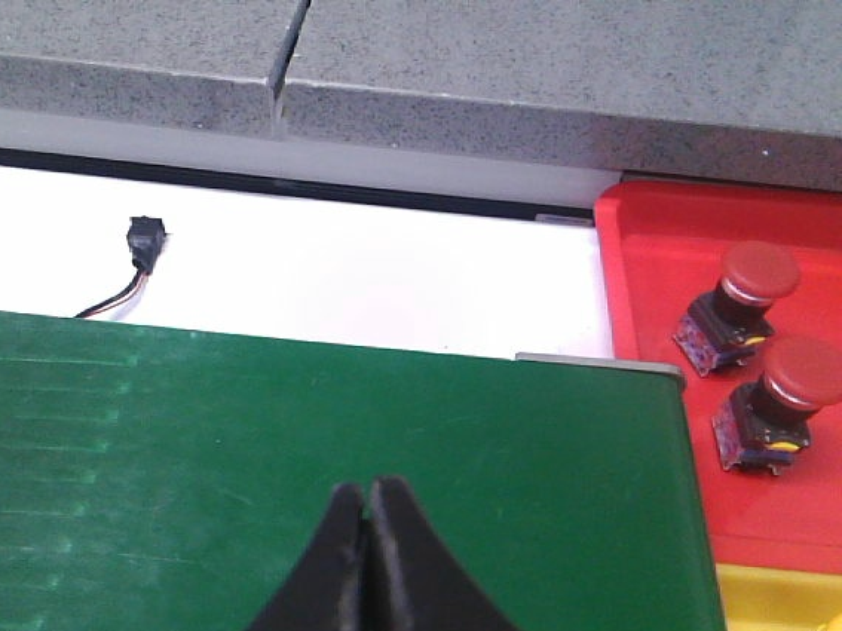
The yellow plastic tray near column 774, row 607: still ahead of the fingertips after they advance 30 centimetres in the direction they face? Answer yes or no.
no
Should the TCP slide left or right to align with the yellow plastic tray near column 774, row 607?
right
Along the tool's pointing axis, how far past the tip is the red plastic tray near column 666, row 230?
379 millimetres
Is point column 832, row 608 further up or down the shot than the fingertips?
down
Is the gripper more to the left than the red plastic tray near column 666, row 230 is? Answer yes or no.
yes
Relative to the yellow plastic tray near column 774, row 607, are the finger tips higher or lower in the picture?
higher
